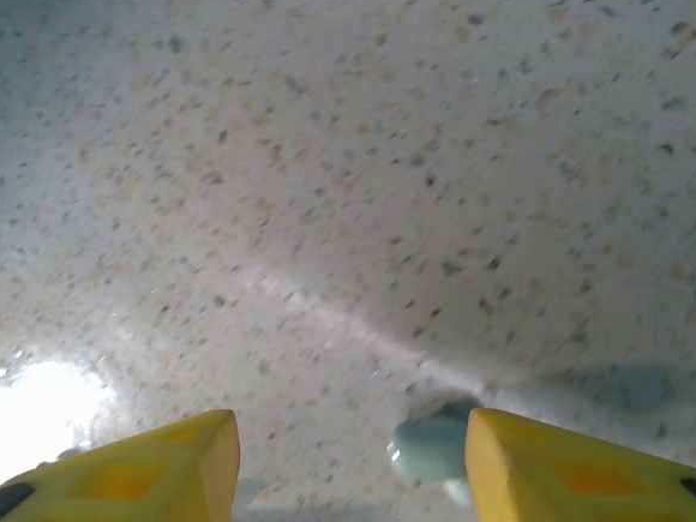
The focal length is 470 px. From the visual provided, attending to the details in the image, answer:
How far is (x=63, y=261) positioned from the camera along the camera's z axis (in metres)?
0.17

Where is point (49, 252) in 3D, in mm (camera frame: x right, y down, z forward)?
(-109, -3, 170)

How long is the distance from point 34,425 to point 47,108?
0.13m

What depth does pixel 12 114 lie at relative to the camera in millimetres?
163

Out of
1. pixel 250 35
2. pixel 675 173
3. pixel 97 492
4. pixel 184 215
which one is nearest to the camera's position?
pixel 97 492

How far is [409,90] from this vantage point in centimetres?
10.8

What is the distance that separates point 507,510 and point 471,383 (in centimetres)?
4.5

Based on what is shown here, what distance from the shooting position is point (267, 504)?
0.15 metres

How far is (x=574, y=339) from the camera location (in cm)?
10.5

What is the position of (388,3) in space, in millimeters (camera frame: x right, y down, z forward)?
(9, -58, 106)

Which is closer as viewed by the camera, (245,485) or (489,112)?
(489,112)

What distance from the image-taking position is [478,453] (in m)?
0.09

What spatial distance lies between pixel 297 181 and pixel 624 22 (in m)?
0.08

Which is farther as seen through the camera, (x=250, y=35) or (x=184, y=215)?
(x=184, y=215)

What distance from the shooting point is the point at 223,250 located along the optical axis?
138 mm

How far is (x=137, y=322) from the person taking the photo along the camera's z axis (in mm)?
159

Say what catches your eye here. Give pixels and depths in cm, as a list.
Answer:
- small pale blue-green earbud [430,453]: 12.4 cm

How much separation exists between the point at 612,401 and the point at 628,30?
7.7 cm
